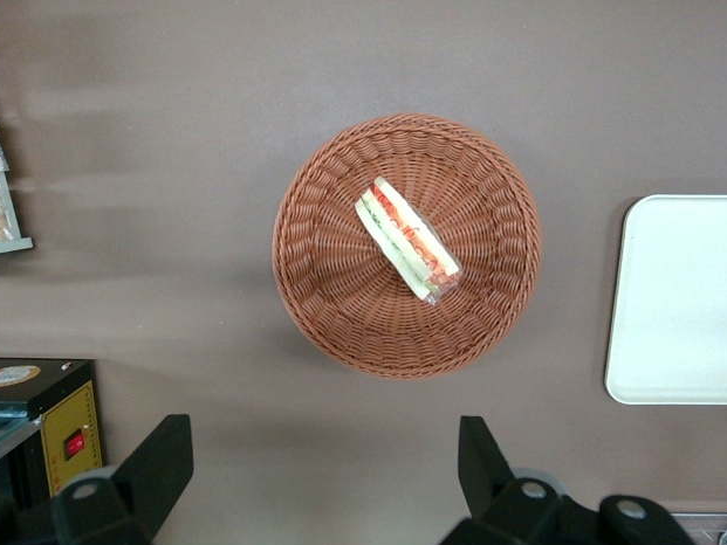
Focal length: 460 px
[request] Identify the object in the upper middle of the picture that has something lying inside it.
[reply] It is a brown wicker basket.
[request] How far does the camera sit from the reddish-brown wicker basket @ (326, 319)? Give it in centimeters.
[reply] about 53.8 cm
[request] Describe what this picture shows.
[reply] A wrapped sandwich sits in a round woven basket on a grey surface, with a white tray to the right, a black and yellow device at the lower left, and black gripper fingers at the bottom.
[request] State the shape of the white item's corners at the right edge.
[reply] Its visible corners are rounded.
